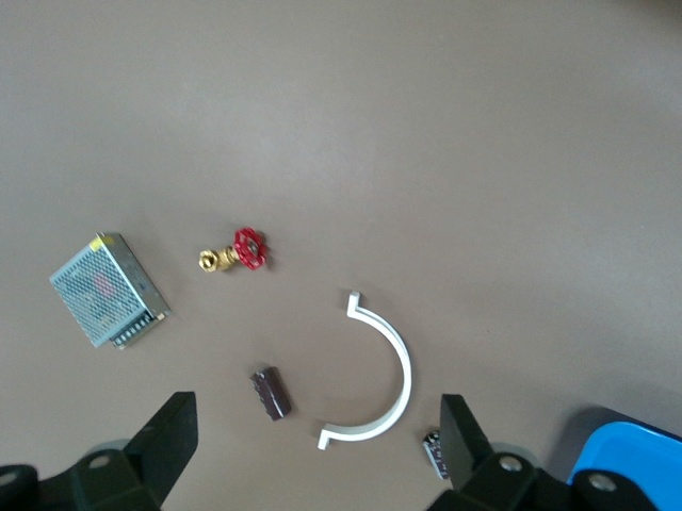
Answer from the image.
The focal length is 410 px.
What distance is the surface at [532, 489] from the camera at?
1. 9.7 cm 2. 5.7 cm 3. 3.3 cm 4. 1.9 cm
1
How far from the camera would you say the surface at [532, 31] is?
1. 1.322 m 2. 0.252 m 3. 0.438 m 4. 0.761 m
3
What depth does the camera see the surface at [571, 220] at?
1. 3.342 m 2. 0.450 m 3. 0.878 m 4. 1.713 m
2
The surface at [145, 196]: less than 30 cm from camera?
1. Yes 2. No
2
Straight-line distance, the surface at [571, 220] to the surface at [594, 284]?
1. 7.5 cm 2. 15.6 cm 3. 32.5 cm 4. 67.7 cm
1
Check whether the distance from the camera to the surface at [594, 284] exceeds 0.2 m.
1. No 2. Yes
2
